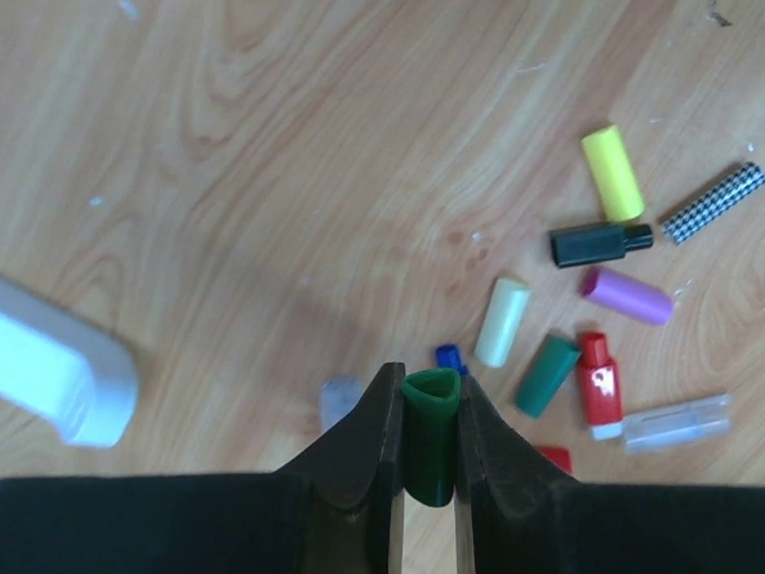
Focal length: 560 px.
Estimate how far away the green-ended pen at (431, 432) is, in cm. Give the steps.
Actual size ≈ 3.0 cm
Edges: (431, 369), (431, 506)
Size in the image = 506 - 369 = 137 px
Distance from the camera = focal length · actual size / size in the image = 560 · 3.0 / 137 = 12.3 cm
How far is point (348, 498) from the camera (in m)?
0.068
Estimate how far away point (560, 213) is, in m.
0.195
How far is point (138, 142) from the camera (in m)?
0.189
